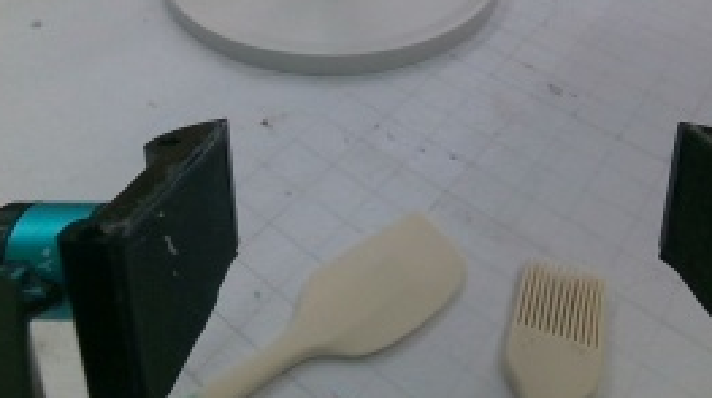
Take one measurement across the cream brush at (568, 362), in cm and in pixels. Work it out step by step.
Actual span ≈ 3.3 cm
Edges: (505, 350), (603, 370)
Apparent span = √((603 − 505)² + (370 − 350)²) = 100 px
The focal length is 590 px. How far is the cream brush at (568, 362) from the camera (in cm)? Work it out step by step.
Distance = focal length × actual span ÷ apparent span = 590 × 3.3 ÷ 100 = 19.5 cm
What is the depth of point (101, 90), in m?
0.287
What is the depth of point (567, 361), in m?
0.196
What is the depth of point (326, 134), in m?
0.273
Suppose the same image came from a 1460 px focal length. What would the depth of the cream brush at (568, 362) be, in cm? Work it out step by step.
Distance = focal length × actual span ÷ apparent span = 1460 × 3.3 ÷ 100 = 48.2 cm
